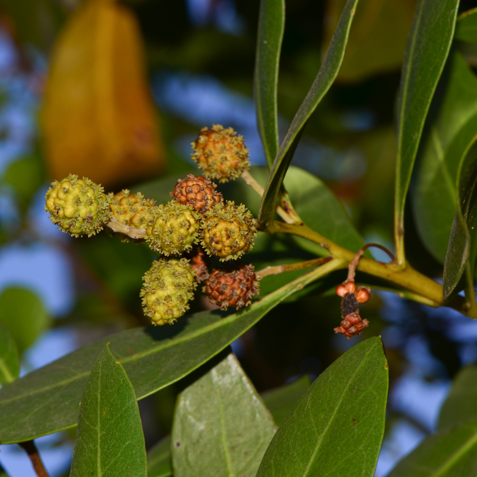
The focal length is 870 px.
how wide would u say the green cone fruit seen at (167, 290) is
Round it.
1 centimetre
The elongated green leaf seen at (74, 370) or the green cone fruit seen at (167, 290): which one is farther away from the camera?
the elongated green leaf
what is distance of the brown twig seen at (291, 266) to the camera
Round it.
16 centimetres
